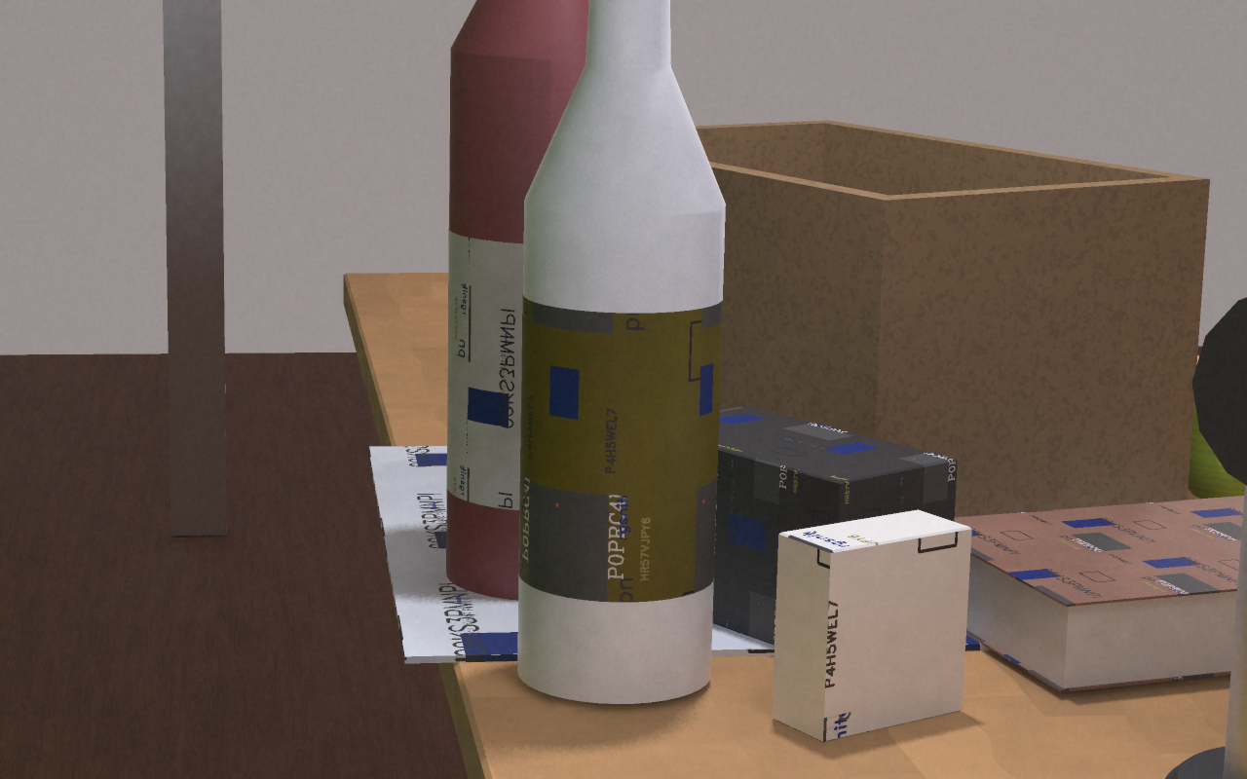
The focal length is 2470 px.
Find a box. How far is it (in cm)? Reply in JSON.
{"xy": [870, 623], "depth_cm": 90.7}
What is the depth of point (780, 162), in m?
1.405
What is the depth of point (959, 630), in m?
0.934
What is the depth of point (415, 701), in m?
3.300
